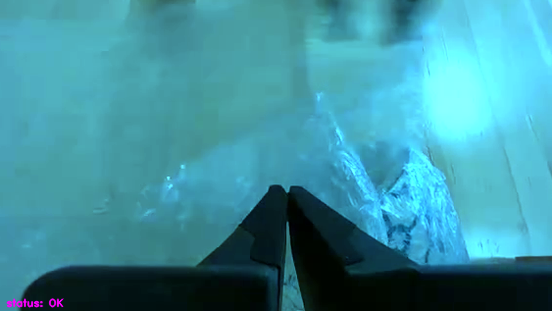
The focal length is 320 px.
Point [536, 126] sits 28 centimetres from the camera.
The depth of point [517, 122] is 28 centimetres.
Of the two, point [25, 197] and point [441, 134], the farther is point [441, 134].
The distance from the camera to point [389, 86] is 25 centimetres.
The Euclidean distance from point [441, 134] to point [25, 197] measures 27 centimetres.
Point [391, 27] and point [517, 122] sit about 14 centimetres from each other.
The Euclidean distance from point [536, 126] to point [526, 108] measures 2 centimetres.
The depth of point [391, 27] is 27 centimetres.
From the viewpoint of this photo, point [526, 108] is 29 centimetres away.
